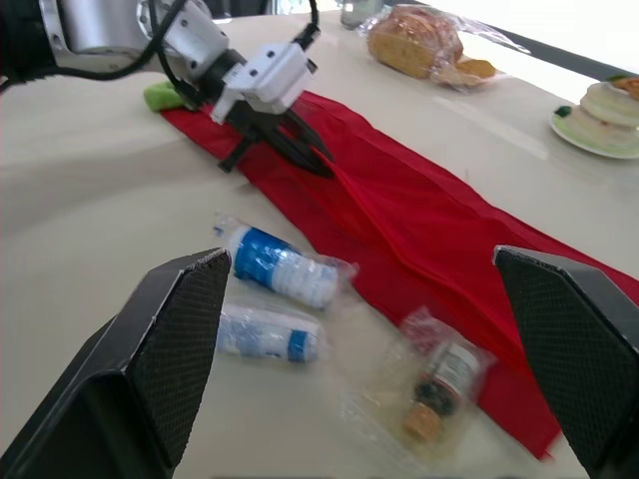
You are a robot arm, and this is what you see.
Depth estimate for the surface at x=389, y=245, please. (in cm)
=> 30.5
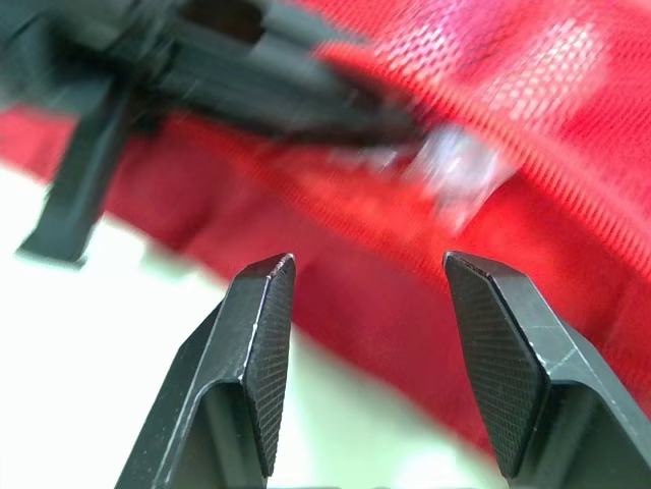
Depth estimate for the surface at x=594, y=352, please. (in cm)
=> 6.1
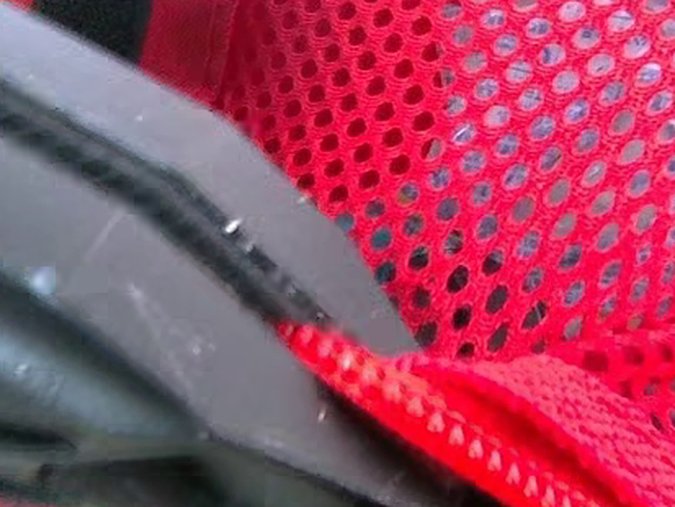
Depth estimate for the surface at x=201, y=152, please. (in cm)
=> 6.2
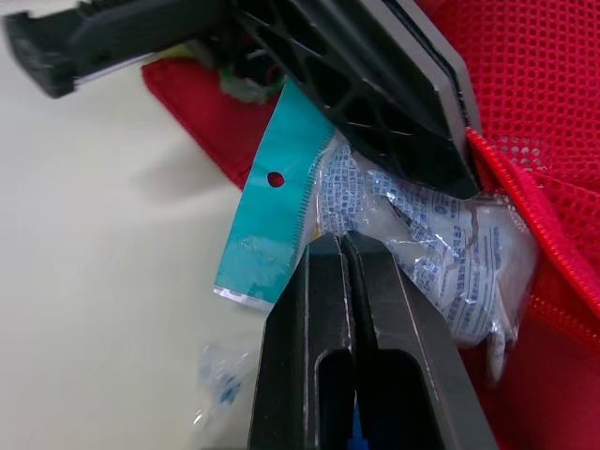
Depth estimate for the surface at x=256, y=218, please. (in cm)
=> 11.1
